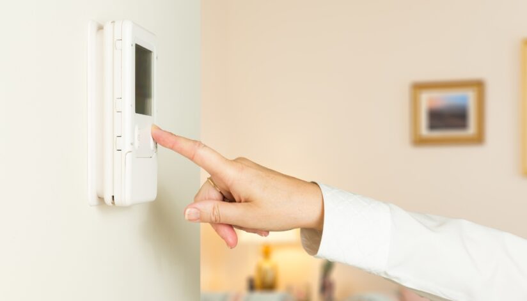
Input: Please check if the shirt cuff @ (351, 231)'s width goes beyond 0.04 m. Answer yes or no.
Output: Yes
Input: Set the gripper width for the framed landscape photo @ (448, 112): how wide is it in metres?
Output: 0.27 m
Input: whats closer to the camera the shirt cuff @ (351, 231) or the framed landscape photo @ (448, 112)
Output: The shirt cuff
